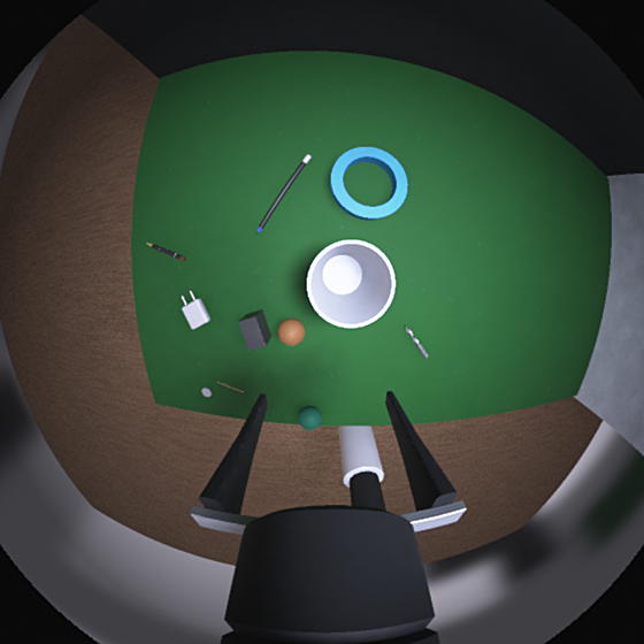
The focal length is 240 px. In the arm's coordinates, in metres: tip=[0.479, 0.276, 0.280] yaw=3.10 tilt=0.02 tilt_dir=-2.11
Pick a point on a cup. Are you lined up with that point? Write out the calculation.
Cup: pixel (351, 283)
Where the gripper would land: (323, 324)
Gap right in the picture ≈ 0.041 m
Gap up in the picture ≈ 0.063 m
Picture right, in the arm's axes = (cos(yaw), sin(yaw)) = (cos(3.10), sin(3.10)) = (-0.999, 0.042)
Picture up, in the arm's axes = (-sin(yaw), cos(yaw)) = (-0.042, -0.999)
Move = gap right × picture right + gap up × picture up = 0.041 × (-0.999, 0.042) + 0.063 × (-0.042, -0.999) = (-0.044, -0.061) m
Goal = tip + move = (0.479, 0.276) + (-0.044, -0.061) = (0.435, 0.215) m
Length of the move = √((-0.044)² + (-0.061)²) = 0.075 m
Lined up (within 0.02 m)? 0.075 ≥ 0.02, so no
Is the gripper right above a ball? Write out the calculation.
Ball: pixel (291, 331)
Where the gripper would land: (323, 324)
Gap right in the picture ≈ -0.045 m
Gap up in the picture ≈ 0.003 m
Picture right, in the arm's axes = (cos(yaw), sin(yaw)) = (cos(3.10), sin(3.10)) = (-0.999, 0.042)
Picture up, in the arm's axes = (-sin(yaw), cos(yaw)) = (-0.042, -0.999)
Move = gap right × picture right + gap up × picture up = -0.045 × (-0.999, 0.042) + 0.003 × (-0.042, -0.999) = (0.045, -0.005) m
Goal = tip + move = (0.479, 0.276) + (0.045, -0.005) = (0.524, 0.271) m
Length of the move = √(0.045² + (-0.005)²) = 0.045 m
Lined up (within 0.02 m)? 0.045 ≥ 0.02, so no
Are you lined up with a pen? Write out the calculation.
Pen: pixel (283, 192)
Where the gripper would land: (323, 324)
Gap right in the picture ≈ -0.052 m
Gap up in the picture ≈ 0.199 m
Picture right, in the arm's axes = (cos(yaw), sin(yaw)) = (cos(3.10), sin(3.10)) = (-0.999, 0.042)
Picture up, in the arm's axes = (-sin(yaw), cos(yaw)) = (-0.042, -0.999)
Move = gap right × picture right + gap up × picture up = -0.052 × (-0.999, 0.042) + 0.199 × (-0.042, -0.999) = (0.044, -0.201) m
Goal = tip + move = (0.479, 0.276) + (0.044, -0.201) = (0.523, 0.075) m
Length of the move = √(0.044² + (-0.201)²) = 0.206 m
Lined up (within 0.02 m)? 0.206 ≥ 0.02, so no
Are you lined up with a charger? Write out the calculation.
Charger: pixel (196, 312)
Where the gripper would land: (323, 324)
Gap right in the picture ≈ -0.200 m
Gap up in the picture ≈ 0.031 m
Picture right, in the arm's axes = (cos(yaw), sin(yaw)) = (cos(3.10), sin(3.10)) = (-0.999, 0.042)
Picture up, in the arm's axes = (-sin(yaw), cos(yaw)) = (-0.042, -0.999)
Move = gap right × picture right + gap up × picture up = -0.200 × (-0.999, 0.042) + 0.031 × (-0.042, -0.999) = (0.198, -0.039) m
Goal = tip + move = (0.479, 0.276) + (0.198, -0.039) = (0.677, 0.237) m
Length of the move = √(0.198² + (-0.039)²) = 0.202 m
Lined up (within 0.02 m)? 0.202 ≥ 0.02, so no
